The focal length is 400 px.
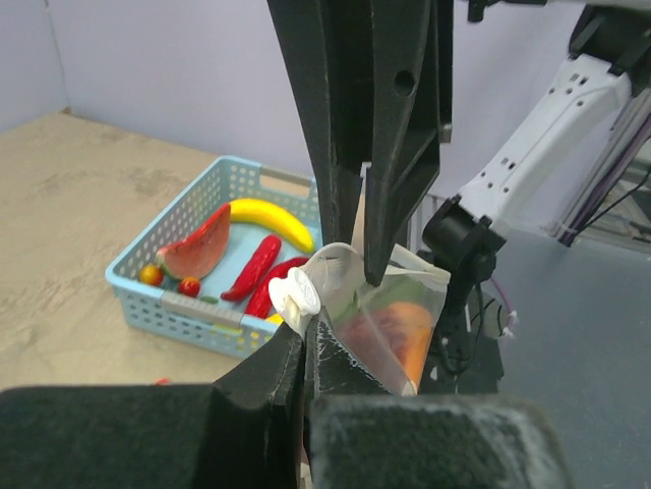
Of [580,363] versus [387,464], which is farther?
[580,363]

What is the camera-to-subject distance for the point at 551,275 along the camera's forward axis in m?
0.658

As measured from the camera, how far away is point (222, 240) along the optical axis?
534 millimetres

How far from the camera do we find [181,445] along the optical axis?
0.030m

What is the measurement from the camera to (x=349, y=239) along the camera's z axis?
17.0 cm

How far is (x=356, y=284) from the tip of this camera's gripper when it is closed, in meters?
0.027

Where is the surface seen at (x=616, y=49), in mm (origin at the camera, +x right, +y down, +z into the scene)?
(280, -194, 382)

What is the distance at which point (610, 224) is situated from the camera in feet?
2.744

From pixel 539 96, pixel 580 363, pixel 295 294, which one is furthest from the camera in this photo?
pixel 539 96

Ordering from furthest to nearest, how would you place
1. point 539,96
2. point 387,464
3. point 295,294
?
point 539,96 > point 295,294 > point 387,464

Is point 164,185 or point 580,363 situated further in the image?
point 164,185

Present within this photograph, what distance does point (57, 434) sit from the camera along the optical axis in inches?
1.20

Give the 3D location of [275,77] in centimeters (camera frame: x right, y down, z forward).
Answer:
(-10.0, -30.5, 70.7)

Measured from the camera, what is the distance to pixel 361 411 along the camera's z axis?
32 mm

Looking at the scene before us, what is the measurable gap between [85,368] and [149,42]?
0.601 meters

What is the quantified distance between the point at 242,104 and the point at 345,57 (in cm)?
64.4

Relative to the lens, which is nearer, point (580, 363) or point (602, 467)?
point (602, 467)

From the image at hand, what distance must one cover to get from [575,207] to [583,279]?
0.133 meters

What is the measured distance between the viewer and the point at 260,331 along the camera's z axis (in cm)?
37.0

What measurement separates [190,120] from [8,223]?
380 millimetres

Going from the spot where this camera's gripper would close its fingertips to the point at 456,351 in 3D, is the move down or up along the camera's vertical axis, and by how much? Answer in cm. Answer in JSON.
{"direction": "down", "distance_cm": 10.2}

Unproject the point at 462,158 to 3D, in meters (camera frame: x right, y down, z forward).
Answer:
(0.244, -0.166, 0.732)

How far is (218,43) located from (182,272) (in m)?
0.455

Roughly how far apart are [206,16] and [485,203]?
0.566 metres

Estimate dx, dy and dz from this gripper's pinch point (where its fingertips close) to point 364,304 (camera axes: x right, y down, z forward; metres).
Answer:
(0.023, -0.001, 0.021)

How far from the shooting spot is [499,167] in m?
0.437

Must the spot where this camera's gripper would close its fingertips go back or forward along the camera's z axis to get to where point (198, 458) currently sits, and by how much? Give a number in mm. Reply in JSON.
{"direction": "back", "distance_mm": 116}
